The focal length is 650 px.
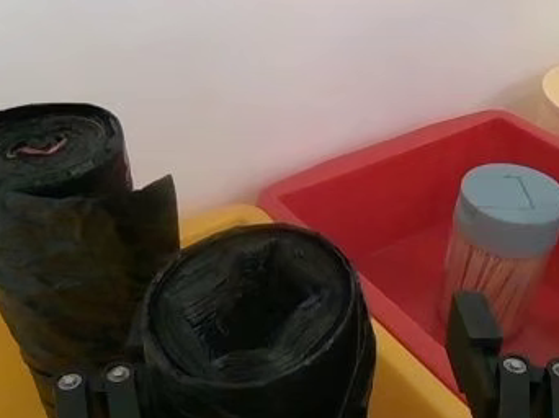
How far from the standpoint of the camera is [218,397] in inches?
4.94

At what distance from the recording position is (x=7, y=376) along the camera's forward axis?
0.891 feet

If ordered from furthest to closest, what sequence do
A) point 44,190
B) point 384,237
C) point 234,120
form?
point 384,237
point 234,120
point 44,190

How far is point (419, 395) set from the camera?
8.95 inches

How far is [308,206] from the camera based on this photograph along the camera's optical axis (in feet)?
1.124

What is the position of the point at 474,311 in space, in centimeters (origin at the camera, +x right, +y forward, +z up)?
(5.0, 16.2, -2.6)

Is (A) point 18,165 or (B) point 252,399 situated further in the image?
(A) point 18,165

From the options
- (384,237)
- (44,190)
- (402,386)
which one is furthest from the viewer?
(384,237)

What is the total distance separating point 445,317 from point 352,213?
7.8 cm

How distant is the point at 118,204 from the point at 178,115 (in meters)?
0.128

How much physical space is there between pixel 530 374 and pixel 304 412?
0.188ft

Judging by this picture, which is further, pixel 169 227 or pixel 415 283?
pixel 415 283

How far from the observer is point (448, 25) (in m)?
0.370

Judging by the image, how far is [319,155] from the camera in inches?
13.88

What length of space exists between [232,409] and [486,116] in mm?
327

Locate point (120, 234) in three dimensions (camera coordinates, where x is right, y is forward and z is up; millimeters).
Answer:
(-42, 170, -7)

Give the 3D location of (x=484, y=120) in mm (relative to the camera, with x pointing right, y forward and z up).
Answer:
(127, 401, 55)

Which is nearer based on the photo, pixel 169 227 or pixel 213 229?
pixel 169 227

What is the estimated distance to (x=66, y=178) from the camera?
167mm

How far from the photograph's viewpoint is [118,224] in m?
0.167

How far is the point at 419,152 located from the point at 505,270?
0.099m

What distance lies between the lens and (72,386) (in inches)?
5.51

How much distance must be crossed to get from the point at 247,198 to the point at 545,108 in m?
0.207
